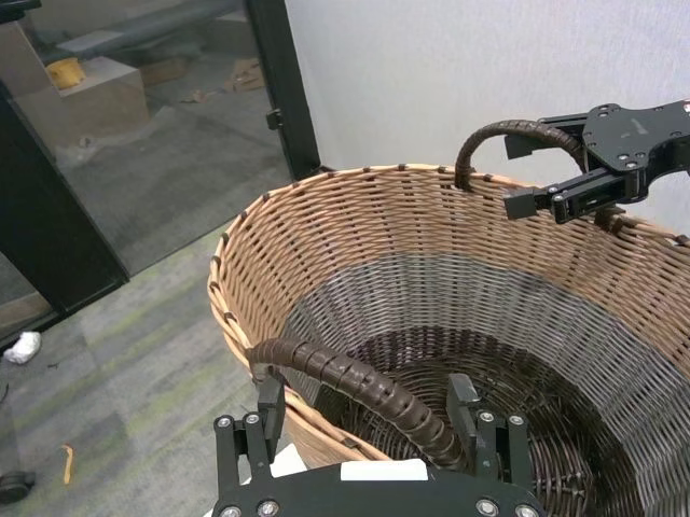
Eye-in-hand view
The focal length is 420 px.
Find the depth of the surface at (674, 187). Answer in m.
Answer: 0.96 metres
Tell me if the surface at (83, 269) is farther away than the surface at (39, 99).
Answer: Yes
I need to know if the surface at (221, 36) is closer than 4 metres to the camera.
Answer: Yes
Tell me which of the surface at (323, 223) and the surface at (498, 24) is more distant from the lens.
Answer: The surface at (498, 24)
